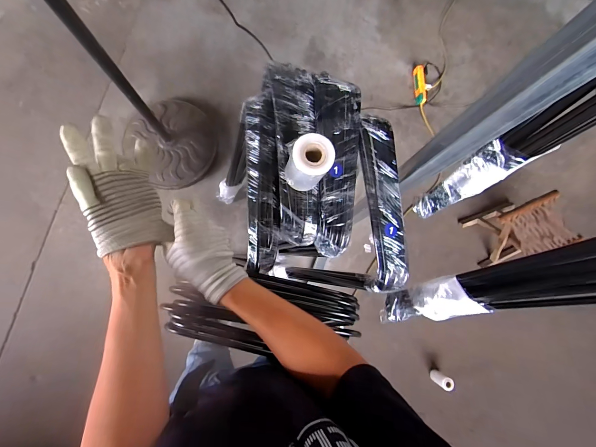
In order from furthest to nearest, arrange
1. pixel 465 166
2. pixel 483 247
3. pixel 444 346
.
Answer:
pixel 483 247 > pixel 444 346 > pixel 465 166

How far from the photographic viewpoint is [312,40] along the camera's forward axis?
1490 millimetres

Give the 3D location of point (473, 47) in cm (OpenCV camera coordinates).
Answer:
(103.5, -103.6, 172.1)

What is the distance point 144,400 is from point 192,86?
1.47 meters

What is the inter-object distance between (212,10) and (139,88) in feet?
1.85

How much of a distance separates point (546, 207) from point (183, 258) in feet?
4.71

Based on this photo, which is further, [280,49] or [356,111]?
[280,49]

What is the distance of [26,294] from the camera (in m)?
1.22

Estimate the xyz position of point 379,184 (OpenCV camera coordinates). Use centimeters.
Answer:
(14.7, -7.1, 53.0)

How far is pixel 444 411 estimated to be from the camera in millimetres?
1403

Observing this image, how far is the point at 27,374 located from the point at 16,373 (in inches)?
1.42

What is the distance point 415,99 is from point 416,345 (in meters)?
1.18

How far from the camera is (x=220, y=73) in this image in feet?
4.87

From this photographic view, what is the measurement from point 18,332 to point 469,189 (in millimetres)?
1708

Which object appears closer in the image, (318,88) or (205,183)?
(318,88)

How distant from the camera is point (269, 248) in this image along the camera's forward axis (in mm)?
504

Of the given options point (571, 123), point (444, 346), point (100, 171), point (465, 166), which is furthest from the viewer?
point (444, 346)

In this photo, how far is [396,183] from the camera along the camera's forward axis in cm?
54.0

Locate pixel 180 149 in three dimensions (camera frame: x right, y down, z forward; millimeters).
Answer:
(-515, -326, 1283)

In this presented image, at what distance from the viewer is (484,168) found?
1.976ft

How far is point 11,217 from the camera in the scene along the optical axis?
1271 mm

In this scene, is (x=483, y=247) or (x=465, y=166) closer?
(x=465, y=166)

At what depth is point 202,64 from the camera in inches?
56.01
